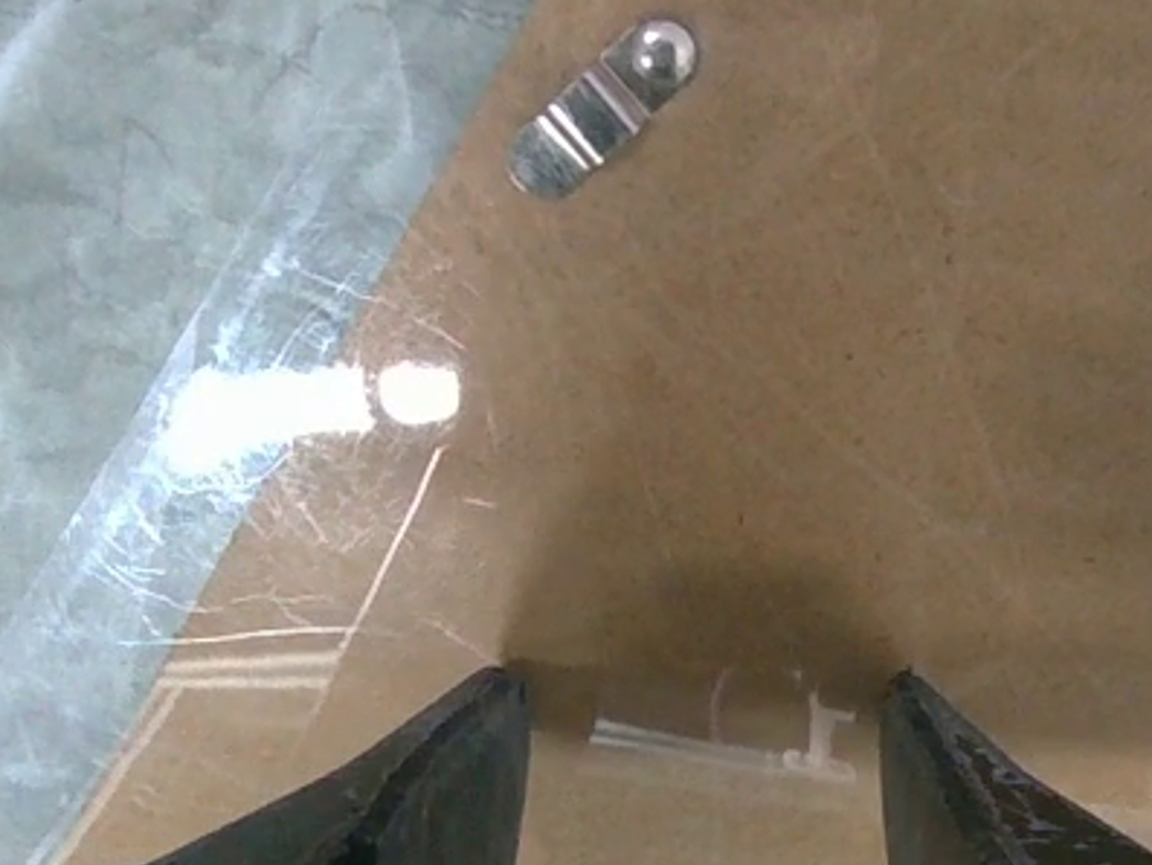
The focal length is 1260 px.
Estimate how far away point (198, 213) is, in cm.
13.2
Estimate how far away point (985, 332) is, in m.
0.14
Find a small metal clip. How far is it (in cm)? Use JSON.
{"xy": [596, 114], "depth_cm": 12.7}
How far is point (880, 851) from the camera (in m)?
0.17
